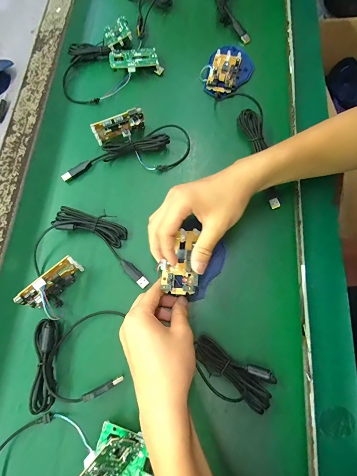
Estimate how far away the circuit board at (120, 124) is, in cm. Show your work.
Endpoints: (94, 137), (144, 117)
Real size ≈ 8.0 cm
Size in the image = sqrt((144 - 94)^2 + (137 - 117)^2) = 54 px
Focal length ≈ 260 px
Distance from the camera = focal length * real size / size in the image = 260 * 8.0 / 54 = 38.5 cm
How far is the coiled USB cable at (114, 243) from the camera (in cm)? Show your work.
Endpoints: (35, 267), (149, 281)
Real size ≈ 15.6 cm
Size in the image = sqrt((149 - 35)^2 + (281 - 267)^2) = 115 px
Distance from the camera = focal length * real size / size in the image = 260 * 15.6 / 115 = 35.3 cm
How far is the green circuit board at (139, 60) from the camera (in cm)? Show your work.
Endpoints: (109, 63), (163, 67)
Real size ≈ 9.1 cm
Size in the image = sqrt((163 - 109)^2 + (67 - 63)^2) = 54 px
Distance from the camera = focal length * real size / size in the image = 260 * 9.1 / 54 = 43.8 cm
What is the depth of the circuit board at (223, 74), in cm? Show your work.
Endpoints: (228, 49), (218, 93)
Real size ≈ 7.3 cm
Size in the image = sqrt((228 - 218)^2 + (93 - 49)^2) = 45 px
Distance from the camera = focal length * real size / size in the image = 260 * 7.3 / 45 = 42.2 cm
